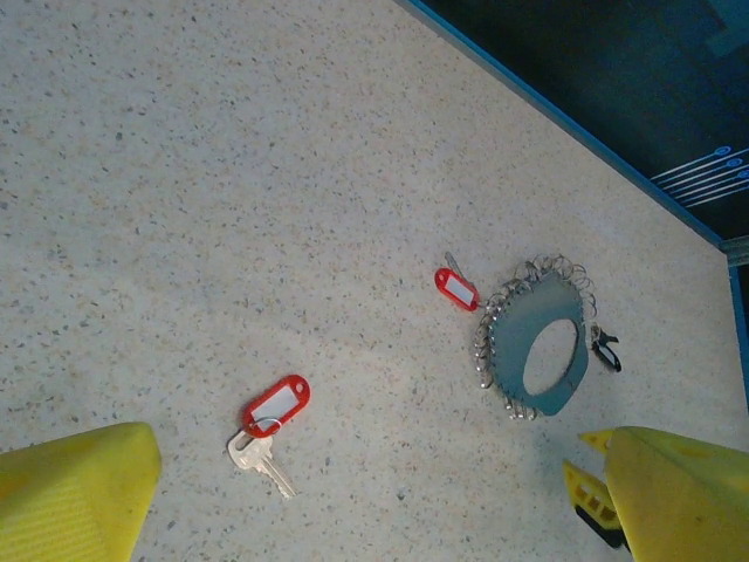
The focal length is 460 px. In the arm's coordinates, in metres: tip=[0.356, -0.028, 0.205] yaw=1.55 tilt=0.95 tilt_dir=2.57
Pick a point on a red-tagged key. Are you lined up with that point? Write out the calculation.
Red-tagged key: pixel (263, 416)
Spot straight below the gripper: (172, 428)
Gap right in the image: about 0.050 m
Gap up in the image: about 0.007 m
Image right, in the arm's axes = (cos(yaw), sin(yaw)) = (cos(1.55), sin(1.55)) = (0.021, 1.000)
Image up, in the arm's axes = (-sin(yaw), cos(yaw)) = (-1.000, 0.021)
Move = gap right * image right + gap up * image up = 0.050 * (0.021, 1.000) + 0.007 * (-1.000, 0.021) = (-0.006, 0.050) m
New position = tip + move = (0.356, -0.028) + (-0.006, 0.050) = (0.350, 0.022) m
Length of the move = sqrt((-0.006)^2 + 0.050^2) = 0.050 m
Lined up (within 0.02 m)? 0.050 >= 0.02, so no
